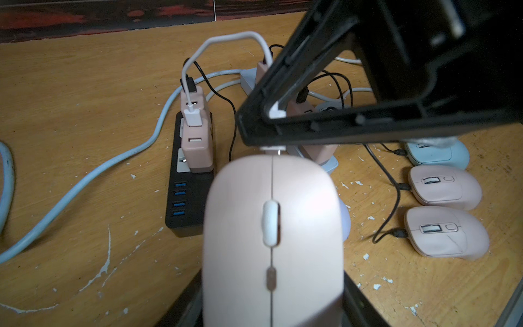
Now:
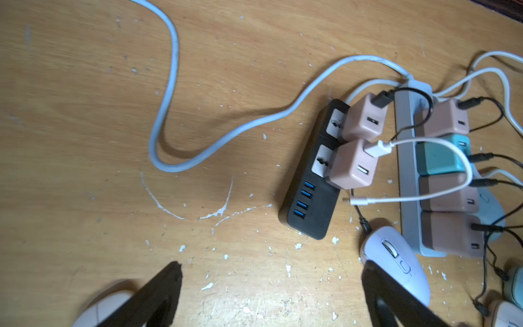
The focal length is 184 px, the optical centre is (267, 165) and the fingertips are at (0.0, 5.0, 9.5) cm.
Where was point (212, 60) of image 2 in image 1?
[54, 147]
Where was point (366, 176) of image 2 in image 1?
[201, 142]
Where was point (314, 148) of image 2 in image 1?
[173, 155]
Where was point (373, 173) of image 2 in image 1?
[206, 137]
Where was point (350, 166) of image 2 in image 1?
[181, 143]
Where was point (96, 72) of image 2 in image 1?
out of view
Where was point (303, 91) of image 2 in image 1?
[157, 124]
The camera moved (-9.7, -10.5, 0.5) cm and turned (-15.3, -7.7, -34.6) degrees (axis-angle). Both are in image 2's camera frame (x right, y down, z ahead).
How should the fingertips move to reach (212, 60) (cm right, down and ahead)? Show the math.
Same point in image 1: (54, 147)
Lens distortion: small
Without the rotation = (54, 147) rotated by (15.3, 7.7, 34.6) degrees = (138, -13)
Shift in x = 138 - 212 = -74 px
Pixels from centre = 138 - 267 = -129 px
Depth = (focal length × move right - pixels from centre × move ahead) / shift = (184 × (-9.7) - (-129) × 0.5) / (-74) = (-1784.8 - (-64.5)) / (-74) = -1720.3 / (-74) = 23.2 cm
Right of the camera ≈ -7.1 cm
Down from the camera ≈ -12.5 cm
From the fingertips = (right, down, depth) - fingertips = (-7.1, -12.5, 23.2) - (0.0, 5.0, 9.5) = (-7.1, -17.5, 13.7) cm
Between the fingers? no
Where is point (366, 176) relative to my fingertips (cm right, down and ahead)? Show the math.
Same point in image 1: (201, 142)
Lens distortion: small
Without the rotation = (201, 142) rotated by (15.3, 7.7, 34.6) degrees = (263, 64)
Shift in y = 64 - 176 = -112 px
Pixels from centre = 64 - 165 = -101 px
Depth = (focal length × move down - pixels from centre × move ahead) / shift = (184 × (-10.5) - (-101) × 0.5) / (-112) = (-1932 - (-50.5)) / (-112) = -1881.5 / (-112) = 16.8 cm
Right of the camera = (x - centre x) × depth / focal length = (366 - 267) × 16.8 / 184 = 9.0 cm
Down from the camera = (y - centre y) × depth / focal length = (176 - 165) × 16.8 / 184 = 1.0 cm
From the fingertips = (right, down, depth) - fingertips = (9.0, 1.0, 16.8) - (0.0, 5.0, 9.5) = (9.0, -4.0, 7.3) cm
Between the fingers? no
